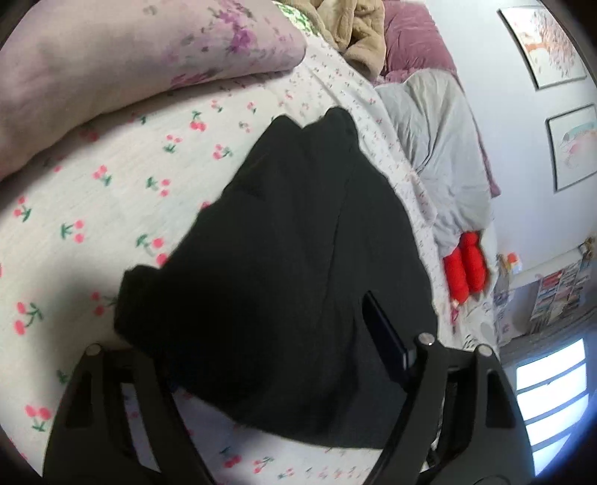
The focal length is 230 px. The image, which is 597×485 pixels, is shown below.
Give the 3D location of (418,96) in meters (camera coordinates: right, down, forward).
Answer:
(0.457, -0.502, 0.616)

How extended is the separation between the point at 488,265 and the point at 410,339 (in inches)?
49.74

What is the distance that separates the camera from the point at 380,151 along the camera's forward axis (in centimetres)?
40.6

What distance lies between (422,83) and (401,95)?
0.555 ft

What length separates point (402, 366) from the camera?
6.6cm

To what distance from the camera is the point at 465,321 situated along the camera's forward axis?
94.5cm

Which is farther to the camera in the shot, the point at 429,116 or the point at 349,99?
the point at 429,116

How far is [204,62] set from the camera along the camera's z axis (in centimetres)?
10.5

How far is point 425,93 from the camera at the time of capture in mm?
619

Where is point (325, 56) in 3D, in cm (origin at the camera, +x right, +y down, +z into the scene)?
(7.3, -36.6, 35.7)

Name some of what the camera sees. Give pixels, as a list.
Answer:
- black garment [283, 261]
- floral pillow [111, 63]

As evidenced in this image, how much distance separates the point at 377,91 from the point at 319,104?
1.387 feet

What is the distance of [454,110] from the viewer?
0.633m

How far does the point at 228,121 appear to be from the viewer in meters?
0.151

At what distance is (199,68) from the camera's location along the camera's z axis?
10.8cm

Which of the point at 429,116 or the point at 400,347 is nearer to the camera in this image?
the point at 400,347

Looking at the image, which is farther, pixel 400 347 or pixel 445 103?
pixel 445 103

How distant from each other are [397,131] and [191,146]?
0.680 meters
